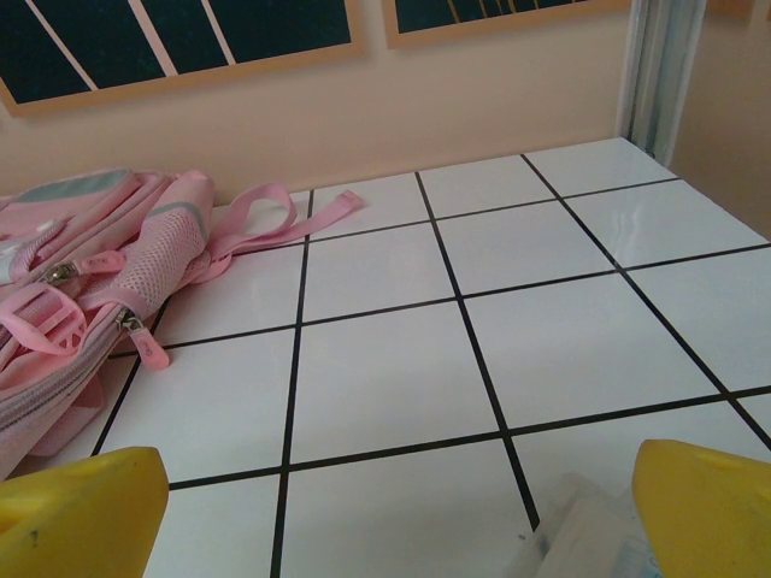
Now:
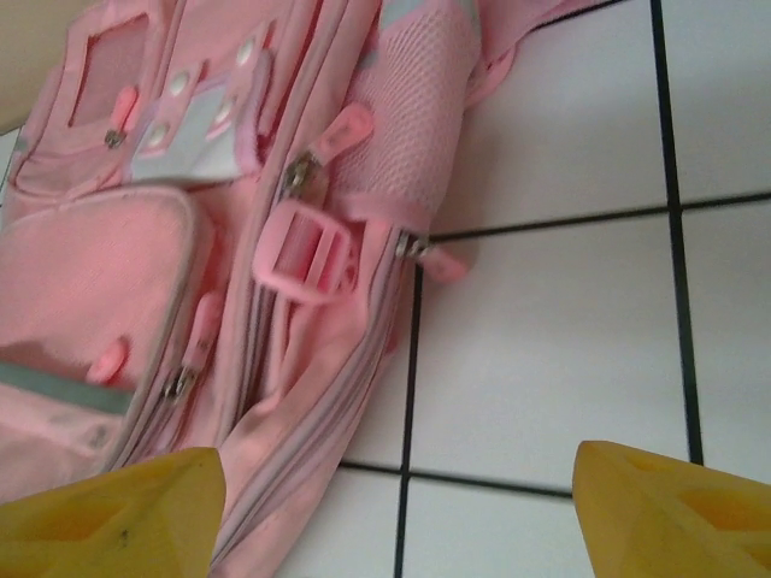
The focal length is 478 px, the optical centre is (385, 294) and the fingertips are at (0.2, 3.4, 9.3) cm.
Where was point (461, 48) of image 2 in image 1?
[190, 234]
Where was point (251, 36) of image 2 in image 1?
[53, 218]
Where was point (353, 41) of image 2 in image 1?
[125, 229]
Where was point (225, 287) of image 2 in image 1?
out of view
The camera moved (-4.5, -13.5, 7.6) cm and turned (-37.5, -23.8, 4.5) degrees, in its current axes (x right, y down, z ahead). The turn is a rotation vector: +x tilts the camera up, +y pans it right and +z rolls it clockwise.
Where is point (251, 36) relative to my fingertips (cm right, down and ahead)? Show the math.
Match in image 1: (53, 218)
Lens distortion: small
Without the rotation = (53, 218) rotated by (37.5, 23.8, -4.5) degrees = (217, -116)
Parallax in y = -116 − 36 = -152 px
Pixels from centre = -116 − 294 = -410 px
Depth = (focal length × move down − pixels from centre × move ahead) / parallax = (478 × (-13.5) − (-410) × 7.6) / (-152) = (-6453 − (-3116)) / (-152) = -3337 / (-152) = 22.0 cm
Right of the camera = (x − centre x) × depth / focal length = (251 − 385) × 22.0 / 478 = -6.2 cm
Down from the camera = (y − centre y) × depth / focal length = (36 − 294) × 22.0 / 478 = -11.9 cm
From the fingertips = (right, down, depth) − fingertips = (-6.2, -11.9, 22.0) − (0.2, 3.4, 9.3) = (-6.4, -15.3, 12.7) cm
Between the fingers? no
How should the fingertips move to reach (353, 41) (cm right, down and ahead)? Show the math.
Match in image 1: (125, 229)
Lens distortion: small
Without the rotation = (125, 229) rotated by (37.5, 23.8, -4.5) degrees = (287, -124)
Parallax in y = -124 − 41 = -165 px
Pixels from centre = -124 − 294 = -418 px
Depth = (focal length × move down − pixels from centre × move ahead) / parallax = (478 × (-13.5) − (-418) × 7.6) / (-165) = (-6453 − (-3176.8)) / (-165) = -3276.2 / (-165) = 19.9 cm
Right of the camera = (x − centre x) × depth / focal length = (353 − 385) × 19.9 / 478 = -1.3 cm
Down from the camera = (y − centre y) × depth / focal length = (41 − 294) × 19.9 / 478 = -10.5 cm
From the fingertips = (right, down, depth) − fingertips = (-1.3, -10.5, 19.9) − (0.2, 3.4, 9.3) = (-1.5, -13.9, 10.6) cm
Between the fingers? no
